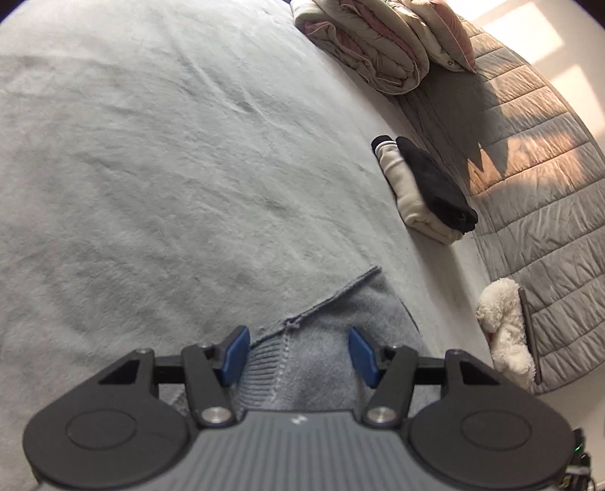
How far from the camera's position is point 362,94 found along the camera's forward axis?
0.634 m

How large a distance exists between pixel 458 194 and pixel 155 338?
51.5 centimetres

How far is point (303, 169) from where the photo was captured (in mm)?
279

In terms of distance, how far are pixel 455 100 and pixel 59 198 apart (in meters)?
1.154

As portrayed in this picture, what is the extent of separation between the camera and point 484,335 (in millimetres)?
515

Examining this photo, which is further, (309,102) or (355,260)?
(309,102)

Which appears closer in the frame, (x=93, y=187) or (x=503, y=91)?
(x=93, y=187)

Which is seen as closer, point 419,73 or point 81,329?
point 81,329

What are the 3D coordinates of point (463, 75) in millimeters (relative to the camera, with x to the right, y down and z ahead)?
(656, -758, 783)

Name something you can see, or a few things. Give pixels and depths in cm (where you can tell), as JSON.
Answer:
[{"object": "pale grey plush bed cover", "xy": [170, 170], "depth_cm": 16.8}, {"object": "ribbed cuff", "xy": [261, 372]}, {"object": "quilted grey headboard", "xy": [529, 170], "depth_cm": 64.3}, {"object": "white fluffy toy", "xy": [503, 329], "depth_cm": 52.1}]

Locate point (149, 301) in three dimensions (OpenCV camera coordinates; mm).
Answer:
(-73, 16, 127)

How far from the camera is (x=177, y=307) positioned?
5.41 inches

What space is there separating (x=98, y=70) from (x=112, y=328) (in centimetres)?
21.6

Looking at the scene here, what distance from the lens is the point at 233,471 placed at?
4.4 centimetres

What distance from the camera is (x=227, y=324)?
0.154 meters

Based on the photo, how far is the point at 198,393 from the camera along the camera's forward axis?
0.070 m

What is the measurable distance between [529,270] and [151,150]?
908 mm

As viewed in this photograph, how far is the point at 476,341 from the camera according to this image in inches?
18.04
